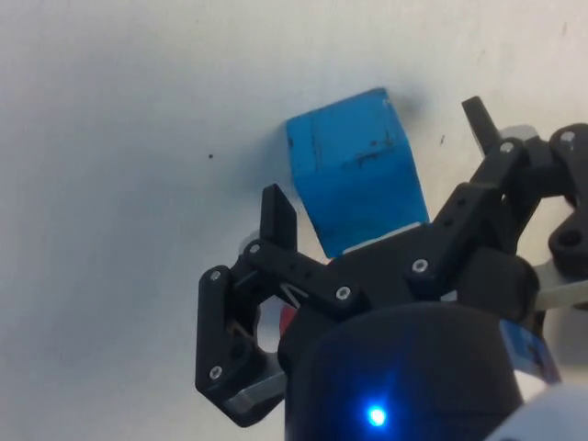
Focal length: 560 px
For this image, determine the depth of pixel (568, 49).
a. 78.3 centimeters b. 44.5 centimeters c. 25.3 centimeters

c

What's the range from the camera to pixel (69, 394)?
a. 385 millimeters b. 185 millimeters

a

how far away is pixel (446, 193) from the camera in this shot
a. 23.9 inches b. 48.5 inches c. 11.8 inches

c

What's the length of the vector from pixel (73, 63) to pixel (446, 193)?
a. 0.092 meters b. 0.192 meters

b

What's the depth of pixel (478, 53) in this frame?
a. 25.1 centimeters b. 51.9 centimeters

a

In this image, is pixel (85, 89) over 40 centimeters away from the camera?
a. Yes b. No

b

